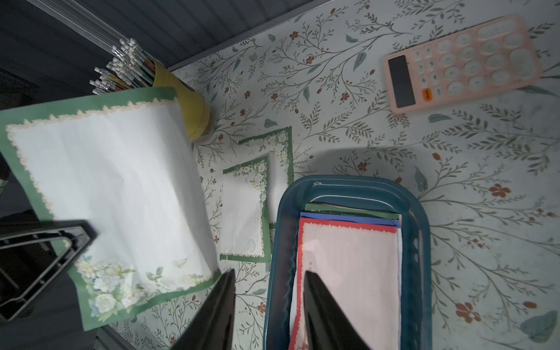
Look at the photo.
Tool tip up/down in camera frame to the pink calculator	Up
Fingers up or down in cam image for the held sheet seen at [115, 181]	Up
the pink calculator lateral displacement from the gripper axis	Right by 23.6 centimeters
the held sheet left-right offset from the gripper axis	Left by 11.8 centimeters
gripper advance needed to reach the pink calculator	21.1 centimeters
